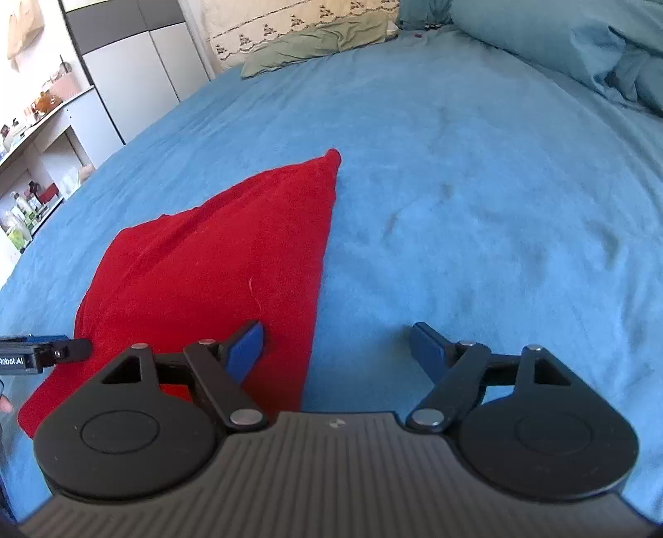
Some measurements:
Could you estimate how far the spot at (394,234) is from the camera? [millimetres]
roughly 195 mm
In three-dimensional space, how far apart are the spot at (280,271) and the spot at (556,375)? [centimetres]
roughly 13.6 cm
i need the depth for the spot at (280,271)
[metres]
roughly 0.162 m
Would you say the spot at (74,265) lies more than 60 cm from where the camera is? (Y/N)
N
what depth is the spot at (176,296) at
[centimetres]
roughly 15.6 cm
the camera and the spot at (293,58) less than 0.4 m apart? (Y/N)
N
